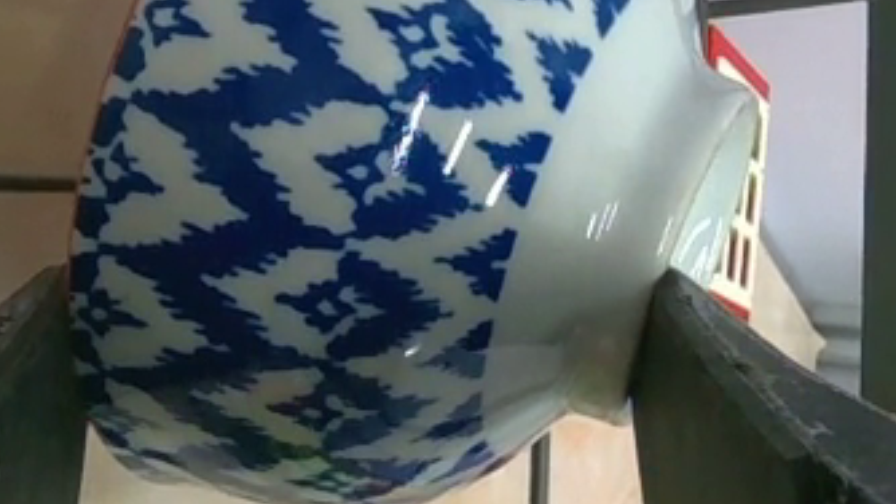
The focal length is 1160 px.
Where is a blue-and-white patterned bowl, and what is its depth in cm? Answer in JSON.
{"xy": [393, 205], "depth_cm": 11.4}
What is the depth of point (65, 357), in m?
0.121
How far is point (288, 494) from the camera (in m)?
0.136
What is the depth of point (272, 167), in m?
0.113
